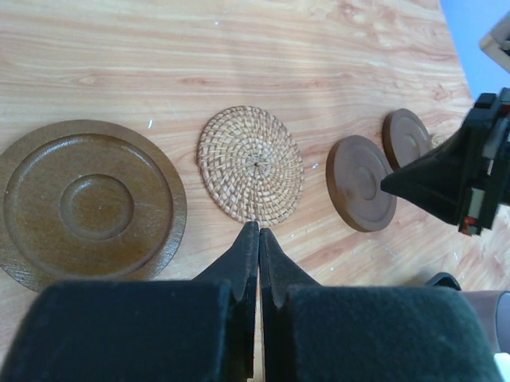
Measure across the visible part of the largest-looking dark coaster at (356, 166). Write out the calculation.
Real size ≈ 10.6 cm
Edge pixels: (350, 136), (369, 231)
Size in pixels = √((369 - 350)² + (231 - 136)²) = 97 px
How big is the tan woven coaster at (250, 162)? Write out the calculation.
Real size ≈ 10.5 cm
Edge pixels: (228, 109), (274, 223)
Size in pixels = √((274 - 228)² + (223 - 109)²) = 123 px
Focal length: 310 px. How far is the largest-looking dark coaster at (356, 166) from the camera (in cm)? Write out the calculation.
Distance from the camera = focal length × real size / size in pixels = 310 × 10.6 / 97 = 33.9 cm
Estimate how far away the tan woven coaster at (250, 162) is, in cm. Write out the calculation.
Distance from the camera = focal length × real size / size in pixels = 310 × 10.5 / 123 = 26.5 cm
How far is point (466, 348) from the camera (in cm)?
3.0
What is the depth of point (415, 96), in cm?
48.4
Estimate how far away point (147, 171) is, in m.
0.208
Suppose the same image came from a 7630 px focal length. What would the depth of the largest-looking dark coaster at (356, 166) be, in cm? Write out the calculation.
Distance from the camera = focal length × real size / size in pixels = 7630 × 10.6 / 97 = 833.8 cm
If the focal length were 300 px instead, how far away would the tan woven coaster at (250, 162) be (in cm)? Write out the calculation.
Distance from the camera = focal length × real size / size in pixels = 300 × 10.5 / 123 = 25.6 cm
